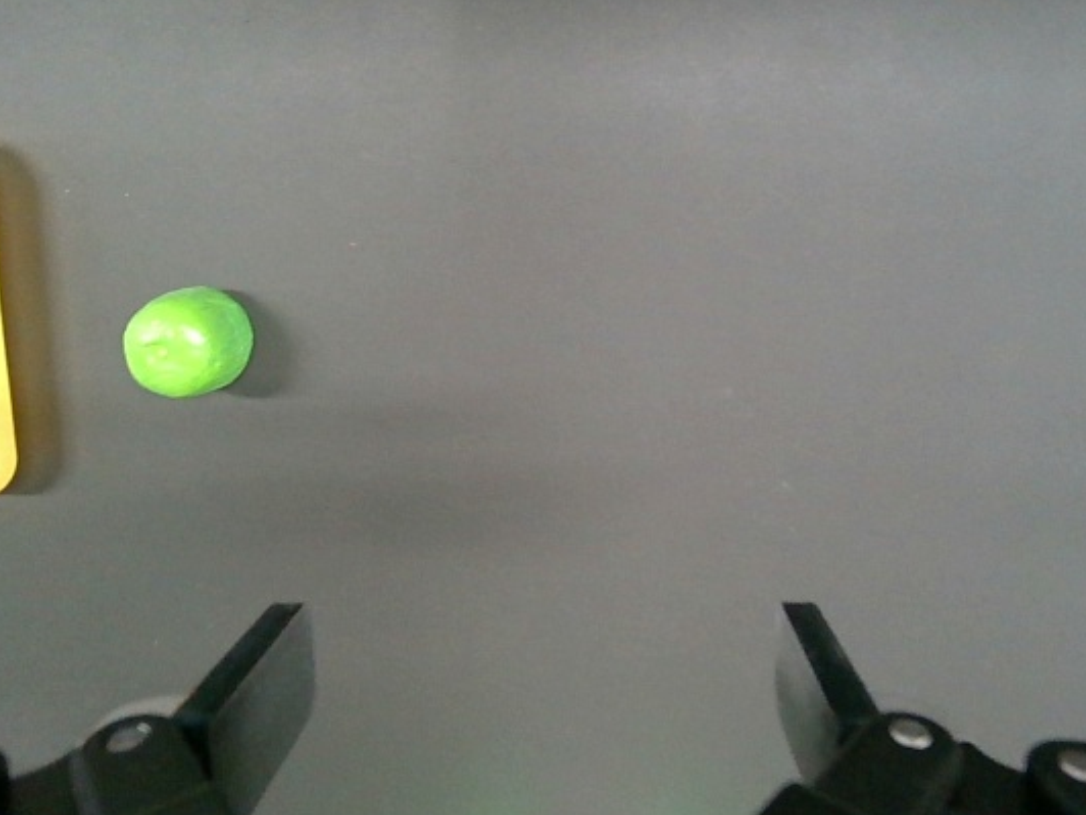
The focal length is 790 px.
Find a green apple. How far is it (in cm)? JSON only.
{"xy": [188, 344], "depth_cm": 51.5}
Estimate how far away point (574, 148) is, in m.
0.552
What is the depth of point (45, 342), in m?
0.585
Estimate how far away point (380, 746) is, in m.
0.648
